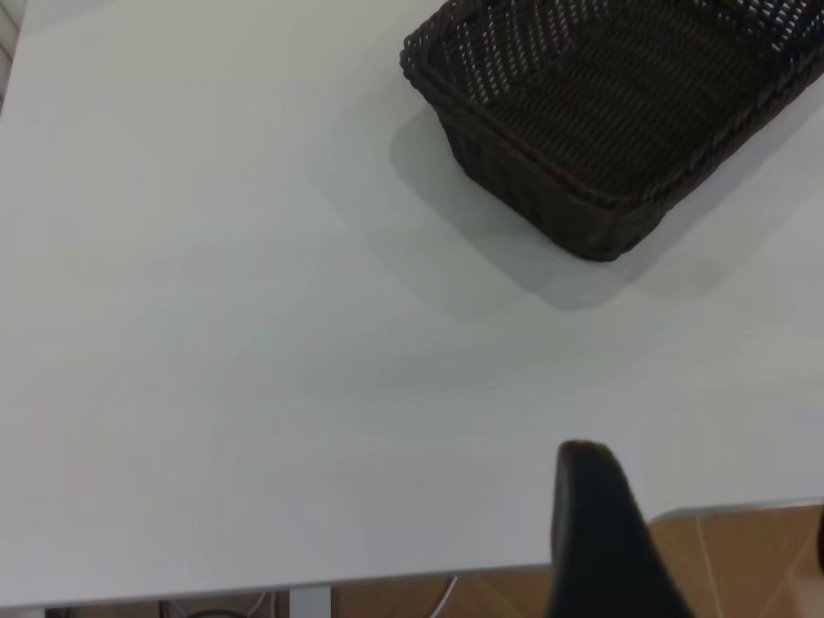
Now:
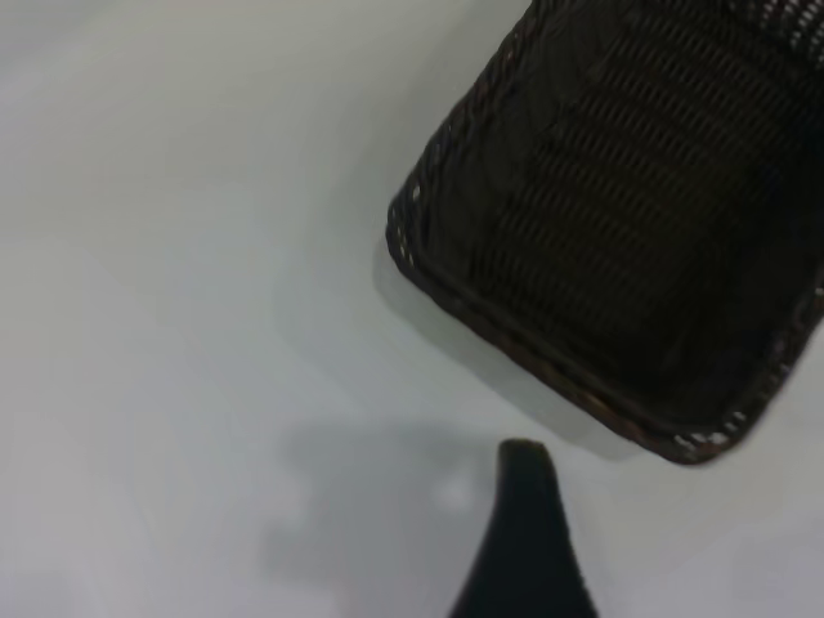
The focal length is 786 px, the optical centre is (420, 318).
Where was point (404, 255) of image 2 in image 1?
[411, 64]
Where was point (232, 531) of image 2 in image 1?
[224, 311]
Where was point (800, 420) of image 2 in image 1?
[739, 303]
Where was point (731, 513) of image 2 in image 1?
[666, 366]
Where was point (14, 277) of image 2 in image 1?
[107, 108]
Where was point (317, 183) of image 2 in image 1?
[360, 80]
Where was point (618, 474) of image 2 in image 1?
[568, 321]
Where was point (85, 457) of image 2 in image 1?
[121, 238]
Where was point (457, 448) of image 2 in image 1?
[431, 281]
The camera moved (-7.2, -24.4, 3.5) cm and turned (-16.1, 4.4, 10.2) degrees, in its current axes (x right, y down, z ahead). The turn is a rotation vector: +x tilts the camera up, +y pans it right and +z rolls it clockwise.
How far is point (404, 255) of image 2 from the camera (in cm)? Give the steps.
Match in image 1: (411, 64)
Lens distortion: small
Without the rotation = (411, 64) rotated by (16.1, -4.4, -10.2) degrees = (271, -201)
Parallax in y = -201 - 255 = -456 px
Pixels from centre = -201 - 318 = -519 px
Depth = (focal length * move down - pixels from centre * move ahead) / parallax = (786 * (-24.4) - (-519) * 3.5) / (-456) = (-19178.4 - (-1816.5)) / (-456) = -17361.9 / (-456) = 38.1 cm
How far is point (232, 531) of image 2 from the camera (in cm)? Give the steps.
Match in image 1: (224, 311)
Lens distortion: small
Without the rotation = (224, 311) rotated by (16.1, -4.4, -10.2) degrees = (131, 125)
Parallax in y = 125 - 531 = -406 px
Pixels from centre = 125 - 318 = -193 px
Depth = (focal length * move down - pixels from centre * move ahead) / parallax = (786 * (-24.4) - (-193) * 3.5) / (-406) = (-19178.4 - (-675.5)) / (-406) = -18502.9 / (-406) = 45.6 cm
